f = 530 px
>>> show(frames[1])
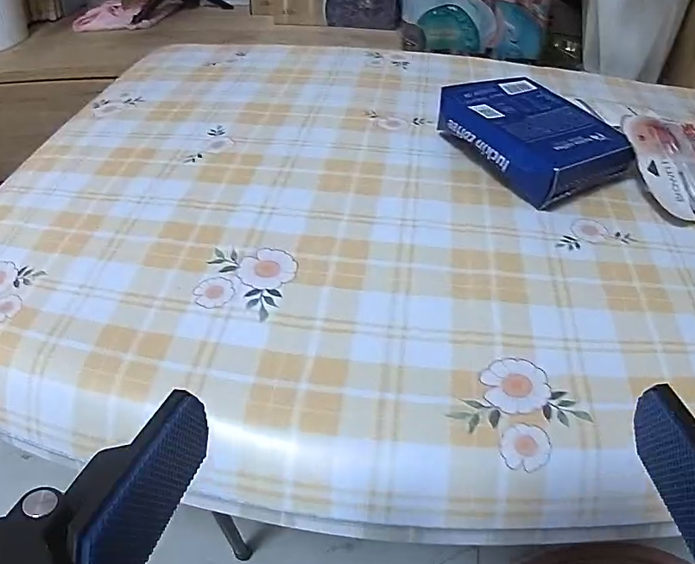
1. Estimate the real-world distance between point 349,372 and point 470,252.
around 13.0 cm
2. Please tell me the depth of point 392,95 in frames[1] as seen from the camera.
around 54.5 cm
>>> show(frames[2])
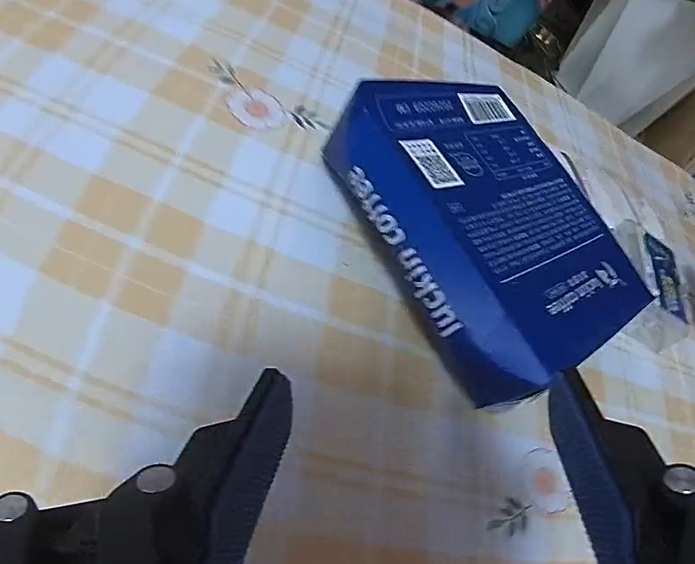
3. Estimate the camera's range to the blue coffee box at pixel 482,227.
around 21.2 cm
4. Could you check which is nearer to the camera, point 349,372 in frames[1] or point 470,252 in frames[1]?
point 349,372 in frames[1]
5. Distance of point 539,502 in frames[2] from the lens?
around 20.0 cm
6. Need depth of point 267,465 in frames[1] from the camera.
around 25.6 cm
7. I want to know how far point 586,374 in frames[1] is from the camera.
around 28.1 cm
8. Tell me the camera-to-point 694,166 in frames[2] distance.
around 48.5 cm
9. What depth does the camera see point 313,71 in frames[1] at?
around 59.8 cm
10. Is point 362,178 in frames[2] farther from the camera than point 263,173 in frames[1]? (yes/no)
no
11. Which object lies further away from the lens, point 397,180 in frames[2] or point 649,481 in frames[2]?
point 397,180 in frames[2]
